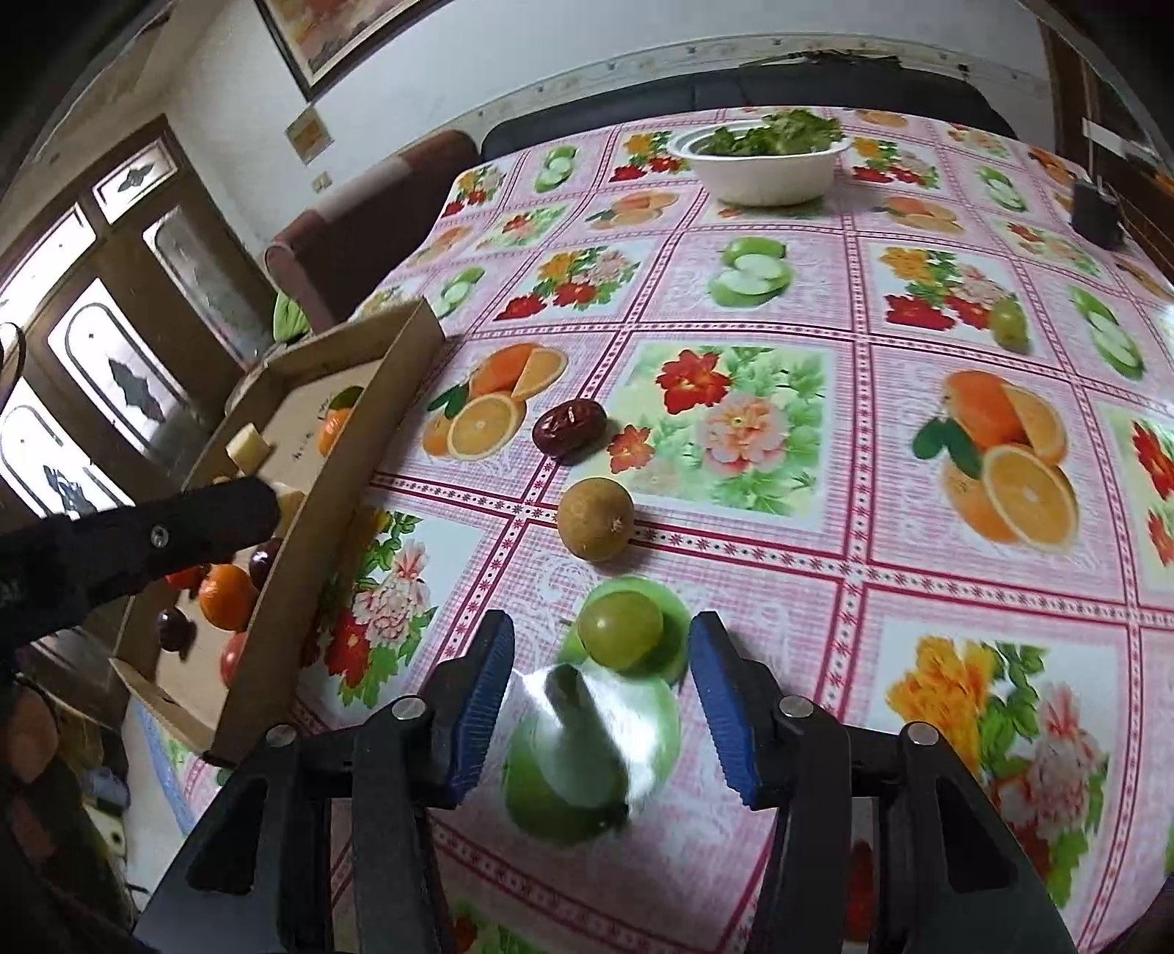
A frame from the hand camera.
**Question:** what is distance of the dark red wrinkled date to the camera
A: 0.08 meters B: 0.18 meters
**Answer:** B

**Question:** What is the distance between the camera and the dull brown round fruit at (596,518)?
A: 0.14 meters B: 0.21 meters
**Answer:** A

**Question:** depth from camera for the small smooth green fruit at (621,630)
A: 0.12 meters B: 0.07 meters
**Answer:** A

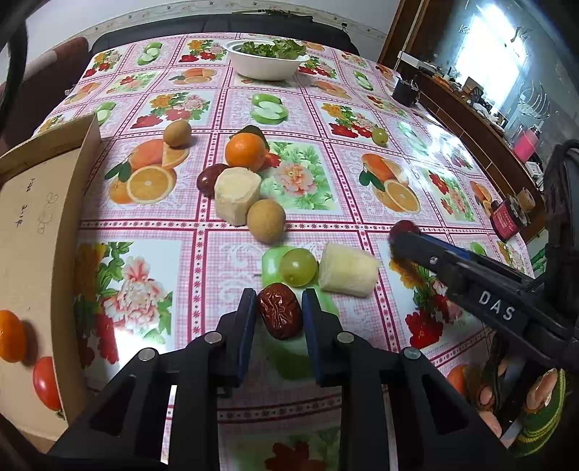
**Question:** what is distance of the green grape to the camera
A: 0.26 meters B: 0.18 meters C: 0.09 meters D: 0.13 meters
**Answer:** D

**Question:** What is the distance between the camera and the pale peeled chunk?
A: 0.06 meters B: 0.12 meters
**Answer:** B

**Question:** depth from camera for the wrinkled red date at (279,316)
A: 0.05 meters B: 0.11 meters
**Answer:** B

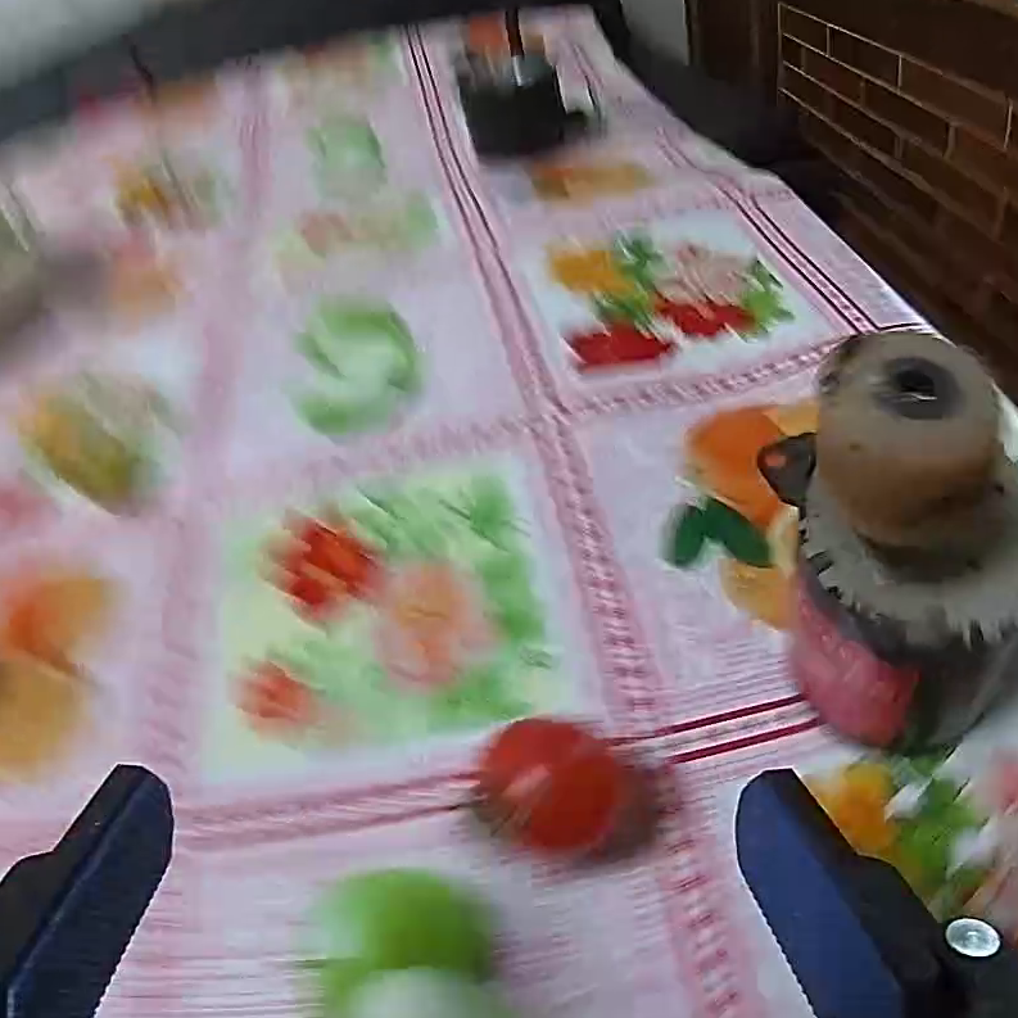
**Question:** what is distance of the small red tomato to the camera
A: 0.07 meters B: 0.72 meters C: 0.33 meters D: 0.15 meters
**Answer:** D

